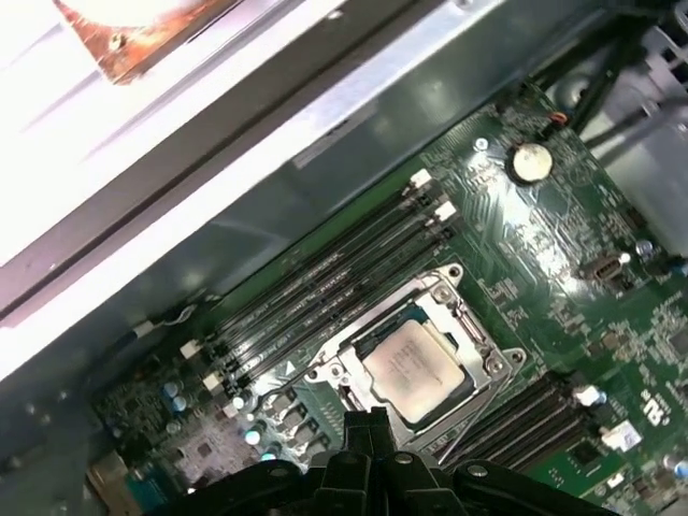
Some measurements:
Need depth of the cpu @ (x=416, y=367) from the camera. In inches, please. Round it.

9

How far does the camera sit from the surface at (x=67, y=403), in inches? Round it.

7

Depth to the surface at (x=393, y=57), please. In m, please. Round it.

0.08

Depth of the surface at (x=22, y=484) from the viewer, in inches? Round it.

6

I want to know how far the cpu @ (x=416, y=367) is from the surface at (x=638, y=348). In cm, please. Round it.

12

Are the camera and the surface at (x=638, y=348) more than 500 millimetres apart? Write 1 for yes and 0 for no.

0

